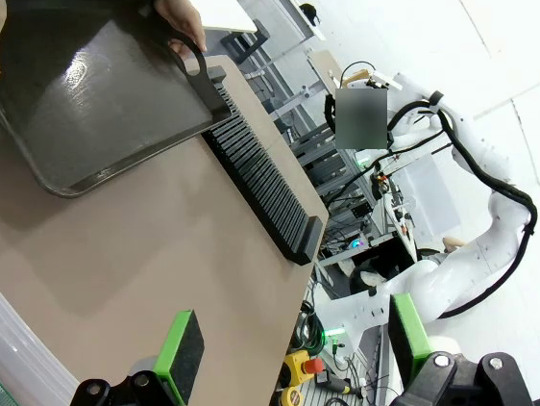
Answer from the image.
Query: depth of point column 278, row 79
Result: 152.5 inches
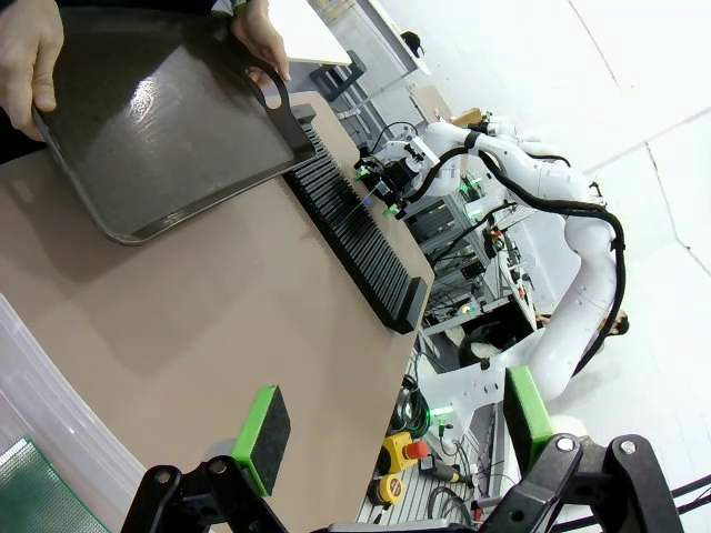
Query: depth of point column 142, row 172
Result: 14.3 inches
